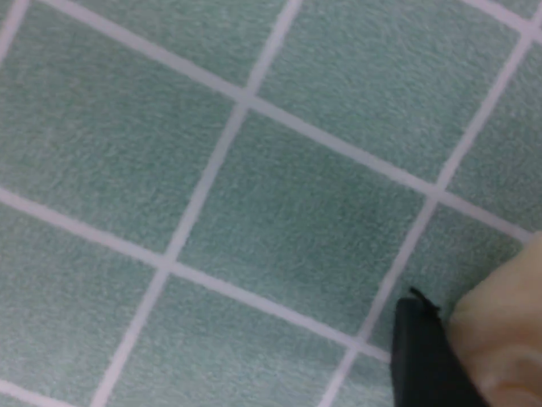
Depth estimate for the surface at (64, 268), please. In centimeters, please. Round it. The depth is 12 centimeters.
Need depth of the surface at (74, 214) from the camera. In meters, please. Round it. Roughly 0.11 meters.
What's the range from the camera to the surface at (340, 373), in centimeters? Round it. It's about 12 centimeters away.
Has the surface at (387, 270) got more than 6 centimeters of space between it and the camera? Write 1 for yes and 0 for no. 1
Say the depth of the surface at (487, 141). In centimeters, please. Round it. Looks like 12 centimeters.
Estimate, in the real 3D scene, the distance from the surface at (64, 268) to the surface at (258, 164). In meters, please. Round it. Just about 0.05 meters.
